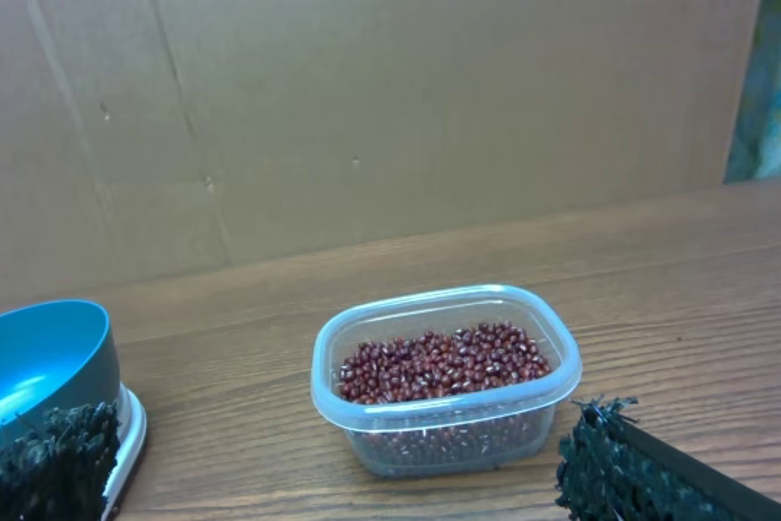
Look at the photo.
the bowl at (462, 433) how wide
[centimetres]
15.1
Between the blue scoop and the bowl at (462, 433), which is further from where the shot was taken?
blue scoop
